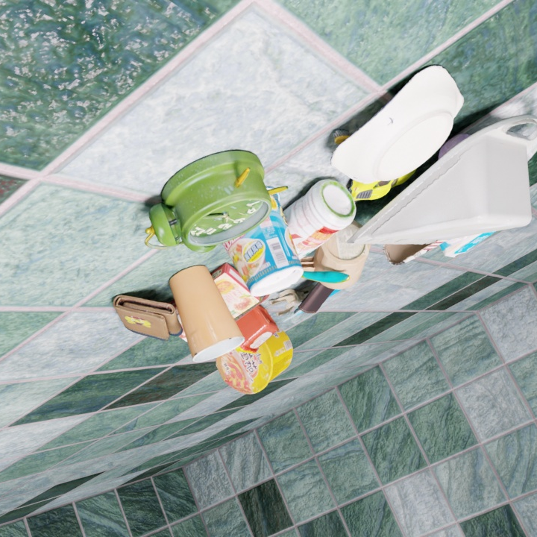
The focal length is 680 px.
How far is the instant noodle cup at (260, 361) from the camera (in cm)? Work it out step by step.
Edge pixels: (222, 379), (292, 344)
True size ≈ 16.1 cm
Size in the image = √((292 - 222)² + (379 - 344)²) = 78 px
Depth = focal length × true size / size in the image = 680 × 16.1 / 78 = 140.4 cm
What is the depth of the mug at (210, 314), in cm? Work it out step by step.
Edge pixels: (178, 271), (220, 356)
True size ≈ 13.5 cm
Size in the image = √((220 - 178)² + (356 - 271)²) = 95 px
Depth = focal length × true size / size in the image = 680 × 13.5 / 95 = 96.6 cm
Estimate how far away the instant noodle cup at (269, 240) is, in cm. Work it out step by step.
Edge pixels: (270, 195), (301, 280)
True size ≈ 11.1 cm
Size in the image = √((301 - 270)² + (280 - 195)²) = 90 px
Depth = focal length × true size / size in the image = 680 × 11.1 / 90 = 83.9 cm
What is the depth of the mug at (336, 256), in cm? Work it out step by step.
Edge pixels: (357, 225), (322, 284)
True size ≈ 10.7 cm
Size in the image = √((357 - 322)² + (284 - 225)²) = 69 px
Depth = focal length × true size / size in the image = 680 × 10.7 / 69 = 105.4 cm
